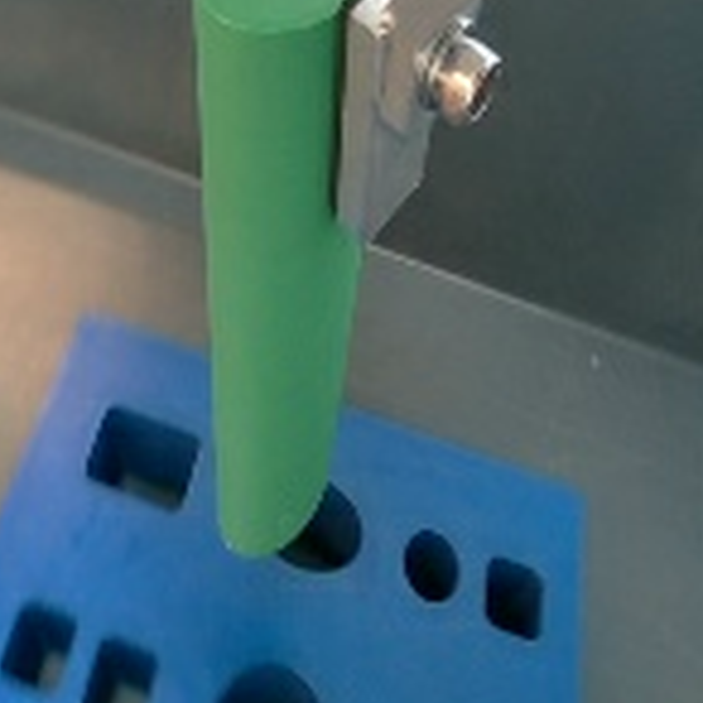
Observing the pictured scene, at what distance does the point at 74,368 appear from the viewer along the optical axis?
1.059 ft

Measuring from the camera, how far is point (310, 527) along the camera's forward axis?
350mm

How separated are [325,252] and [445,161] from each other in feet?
0.932

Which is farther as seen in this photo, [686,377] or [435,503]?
[686,377]

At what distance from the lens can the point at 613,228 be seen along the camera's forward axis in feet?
1.344

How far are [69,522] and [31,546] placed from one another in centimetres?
1.6

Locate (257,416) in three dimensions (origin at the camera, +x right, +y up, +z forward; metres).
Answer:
(-0.022, -0.011, 0.172)

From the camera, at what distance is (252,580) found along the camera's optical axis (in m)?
0.296

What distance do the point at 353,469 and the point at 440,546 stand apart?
4.2 centimetres

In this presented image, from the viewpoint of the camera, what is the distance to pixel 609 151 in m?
0.390

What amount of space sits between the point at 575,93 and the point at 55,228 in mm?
286

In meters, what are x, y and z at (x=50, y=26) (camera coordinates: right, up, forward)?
(-0.173, 0.141, 0.409)

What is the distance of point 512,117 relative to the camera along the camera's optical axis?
1.286 feet

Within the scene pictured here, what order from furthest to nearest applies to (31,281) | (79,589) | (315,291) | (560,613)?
(31,281), (560,613), (79,589), (315,291)

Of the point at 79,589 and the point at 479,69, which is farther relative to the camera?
the point at 79,589

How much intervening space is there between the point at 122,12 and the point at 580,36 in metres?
0.239

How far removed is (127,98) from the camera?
42.7 cm

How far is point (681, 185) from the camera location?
39.0 cm

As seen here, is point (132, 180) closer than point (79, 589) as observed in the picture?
No

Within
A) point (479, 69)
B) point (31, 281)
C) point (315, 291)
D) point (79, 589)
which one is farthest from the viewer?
point (31, 281)

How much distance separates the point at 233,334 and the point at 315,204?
1.41 inches

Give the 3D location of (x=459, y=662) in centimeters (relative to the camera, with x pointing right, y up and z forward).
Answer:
(4.0, -8.8, 29.6)

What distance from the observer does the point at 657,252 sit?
0.410m
